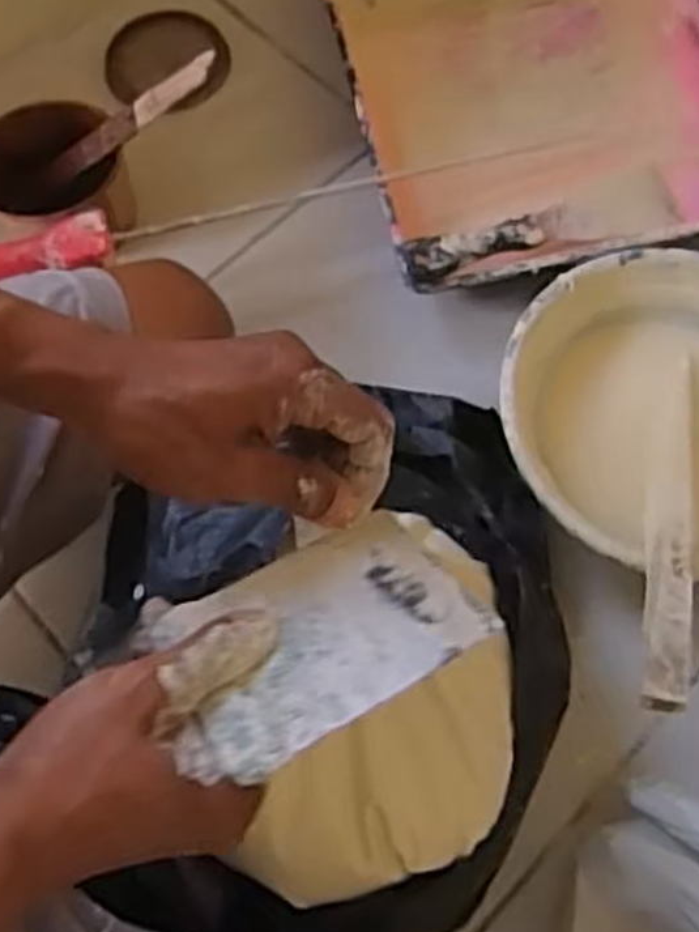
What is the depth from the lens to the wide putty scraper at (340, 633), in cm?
37.1
